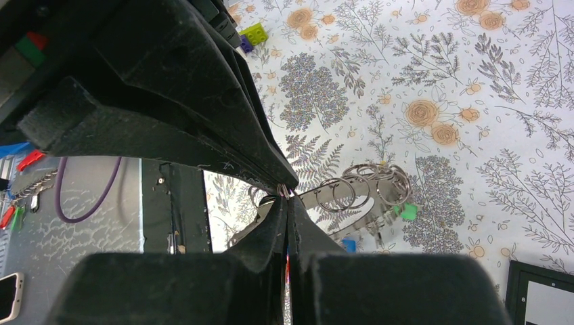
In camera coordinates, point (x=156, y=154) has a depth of 10.7 centimeters.
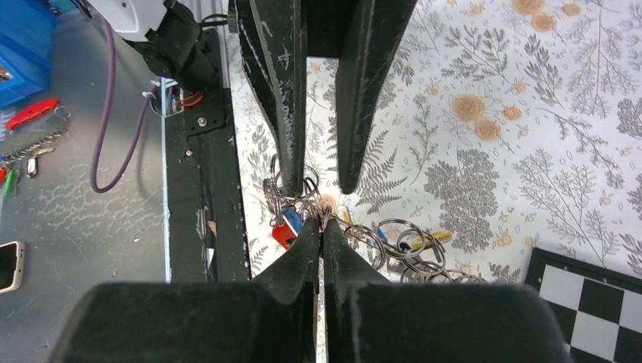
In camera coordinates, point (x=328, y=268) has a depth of 9.0 centimeters.
